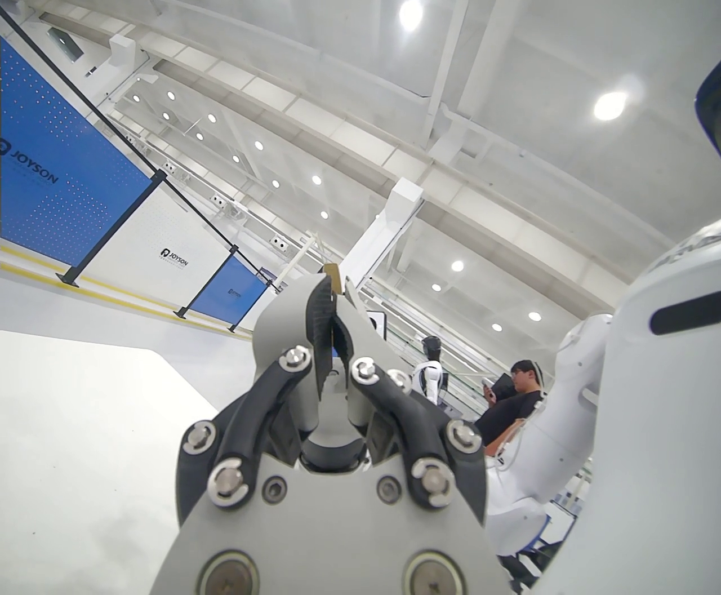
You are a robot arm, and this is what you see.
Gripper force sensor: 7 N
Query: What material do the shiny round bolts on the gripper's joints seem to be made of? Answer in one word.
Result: Metal
Query: From the camera's point of view, is the spot at (335,278) more than 0.07 m away? (yes/no)
Result: yes
Query: How distant is pixel (183,334) from the spot at (335,278)? Reply in plain English.
Result: Straight line: 3.16 m.
Query: Let me know the depth of pixel (183,334). Reply in plain English.
Result: 2.80 m or so.
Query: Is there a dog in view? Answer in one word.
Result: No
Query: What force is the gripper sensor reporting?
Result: 7 N
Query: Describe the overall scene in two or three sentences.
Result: A robot gripper with black linkages points into a large, bright indoor hall with a white ceiling and many round lights. Blue and white barrier panels stand on the left, with a white surface in front of them. On the right are white robot parts and a dark-haired person in a dark top.
